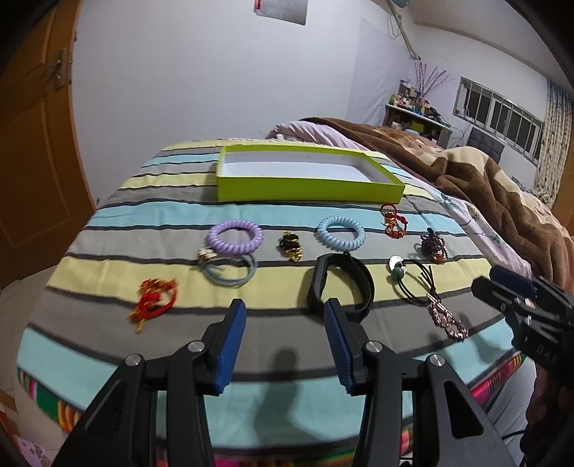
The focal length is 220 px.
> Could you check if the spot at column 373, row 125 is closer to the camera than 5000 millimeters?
Yes
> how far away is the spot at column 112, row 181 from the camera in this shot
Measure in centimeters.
95.5 centimeters
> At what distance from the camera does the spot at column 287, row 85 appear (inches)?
48.2 inches
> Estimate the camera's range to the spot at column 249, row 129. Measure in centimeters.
130.6 centimeters
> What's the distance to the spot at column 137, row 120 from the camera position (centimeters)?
85.5 centimeters
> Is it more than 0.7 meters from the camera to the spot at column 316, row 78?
Yes
